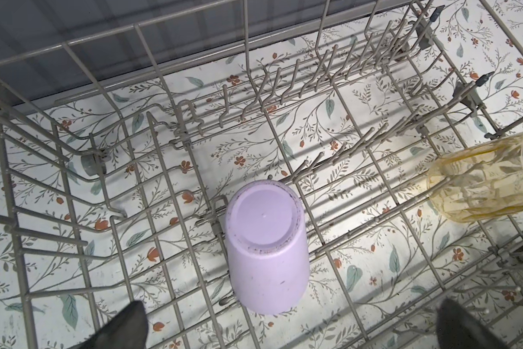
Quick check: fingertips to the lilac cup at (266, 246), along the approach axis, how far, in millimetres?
92
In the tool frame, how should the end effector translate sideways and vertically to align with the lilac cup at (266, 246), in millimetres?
17 left; 62 down
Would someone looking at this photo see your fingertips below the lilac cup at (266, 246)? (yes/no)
yes
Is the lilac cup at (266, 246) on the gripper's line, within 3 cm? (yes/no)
no
